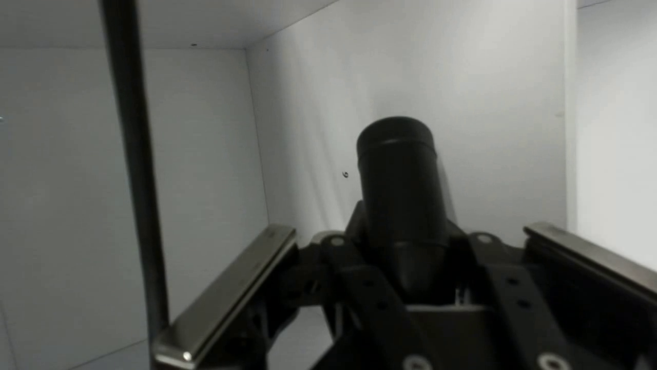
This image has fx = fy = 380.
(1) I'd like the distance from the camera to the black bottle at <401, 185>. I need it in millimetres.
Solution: 135mm
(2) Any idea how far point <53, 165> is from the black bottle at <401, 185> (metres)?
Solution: 0.270m
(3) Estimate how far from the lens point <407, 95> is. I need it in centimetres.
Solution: 20.7cm
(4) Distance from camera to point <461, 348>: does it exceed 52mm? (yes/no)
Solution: yes
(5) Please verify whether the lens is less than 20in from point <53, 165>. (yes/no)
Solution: yes
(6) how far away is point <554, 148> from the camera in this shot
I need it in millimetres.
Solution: 149mm
